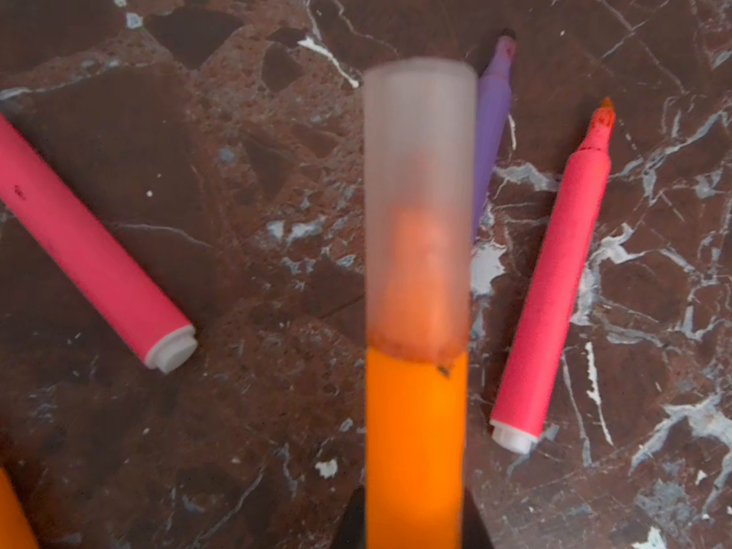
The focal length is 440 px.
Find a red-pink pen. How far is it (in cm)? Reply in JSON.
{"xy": [519, 413], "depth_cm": 13.3}
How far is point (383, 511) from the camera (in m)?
0.07
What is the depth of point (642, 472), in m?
0.15
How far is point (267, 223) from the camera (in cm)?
14.9
